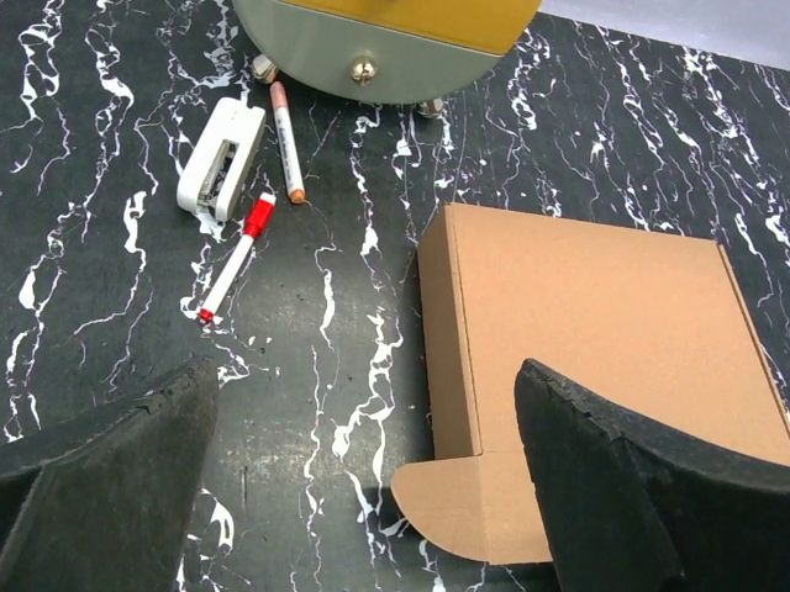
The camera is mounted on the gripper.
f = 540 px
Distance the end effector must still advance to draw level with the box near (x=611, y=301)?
16.9cm
